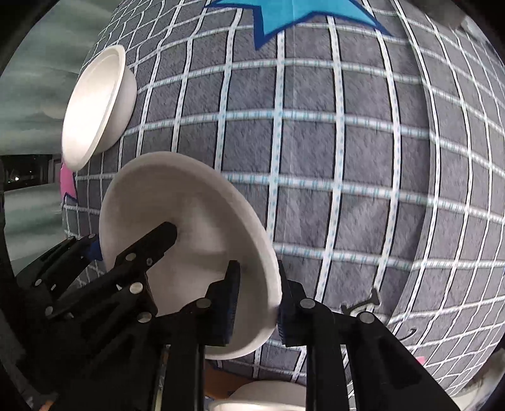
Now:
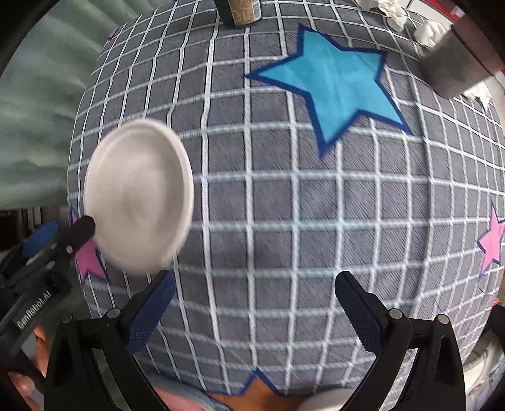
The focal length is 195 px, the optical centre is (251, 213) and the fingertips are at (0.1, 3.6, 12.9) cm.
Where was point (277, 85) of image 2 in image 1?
[230, 6]
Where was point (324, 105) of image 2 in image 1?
[273, 11]
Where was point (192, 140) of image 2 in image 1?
[150, 60]
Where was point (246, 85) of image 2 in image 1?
[203, 12]
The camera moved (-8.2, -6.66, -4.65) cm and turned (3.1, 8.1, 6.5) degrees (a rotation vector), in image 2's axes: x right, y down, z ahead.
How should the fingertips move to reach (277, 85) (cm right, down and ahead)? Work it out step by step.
In image 1: (230, 6)
Lens distortion: too large to triangulate
Depth by eye ≈ 15.2 cm
Right of the camera ≈ 2.4 cm
Down from the camera ≈ -11.9 cm
Offset = (right, down, depth) - fingertips = (2.4, -11.9, 15.2) - (0.1, 3.6, 12.9) = (2.3, -15.5, 2.3) cm
Between the fingers? no
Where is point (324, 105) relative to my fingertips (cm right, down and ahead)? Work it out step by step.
In image 1: (273, 11)
Lens distortion: too large to triangulate
Depth by eye ≈ 14.7 cm
Right of the camera ≈ 6.6 cm
Down from the camera ≈ -9.7 cm
Offset = (right, down, depth) - fingertips = (6.6, -9.7, 14.7) - (0.1, 3.6, 12.9) = (6.5, -13.3, 1.8) cm
Between the fingers? no
